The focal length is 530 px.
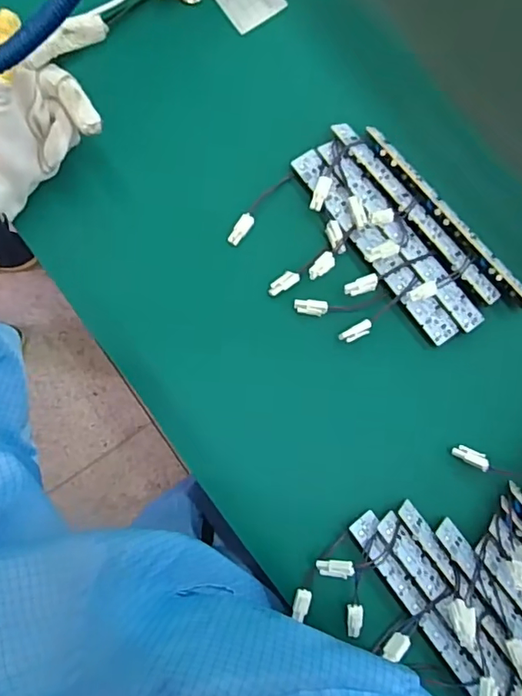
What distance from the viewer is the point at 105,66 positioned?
47.7cm

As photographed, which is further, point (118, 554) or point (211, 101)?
point (211, 101)

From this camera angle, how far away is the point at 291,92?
1.587ft

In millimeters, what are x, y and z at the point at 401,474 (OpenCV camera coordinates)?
(109, 99, 406)

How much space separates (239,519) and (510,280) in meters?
0.284

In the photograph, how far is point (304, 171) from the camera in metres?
0.458

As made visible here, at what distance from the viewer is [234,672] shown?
0.237m

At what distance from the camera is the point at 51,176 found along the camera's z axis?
1.474 feet

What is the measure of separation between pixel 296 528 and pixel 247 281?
20.1cm

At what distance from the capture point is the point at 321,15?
0.500 m

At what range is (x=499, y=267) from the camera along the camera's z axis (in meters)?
0.436

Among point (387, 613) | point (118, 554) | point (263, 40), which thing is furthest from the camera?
point (263, 40)

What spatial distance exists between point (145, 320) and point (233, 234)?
0.335 ft

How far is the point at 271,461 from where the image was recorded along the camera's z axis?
1.347ft

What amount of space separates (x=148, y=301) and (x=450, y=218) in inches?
9.94

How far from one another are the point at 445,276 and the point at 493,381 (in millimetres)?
91

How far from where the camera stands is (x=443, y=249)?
43.9 centimetres

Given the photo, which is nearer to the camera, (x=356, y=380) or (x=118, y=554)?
(x=118, y=554)

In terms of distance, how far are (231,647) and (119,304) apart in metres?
0.272

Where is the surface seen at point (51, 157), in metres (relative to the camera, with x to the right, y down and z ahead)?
(-0.163, -0.146, 0.420)

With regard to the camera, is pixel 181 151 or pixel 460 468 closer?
pixel 460 468

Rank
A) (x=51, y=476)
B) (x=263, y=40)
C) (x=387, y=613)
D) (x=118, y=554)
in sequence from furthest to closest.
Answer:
(x=51, y=476) → (x=263, y=40) → (x=387, y=613) → (x=118, y=554)

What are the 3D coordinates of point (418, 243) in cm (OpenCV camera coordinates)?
(12.7, -8.3, 44.3)
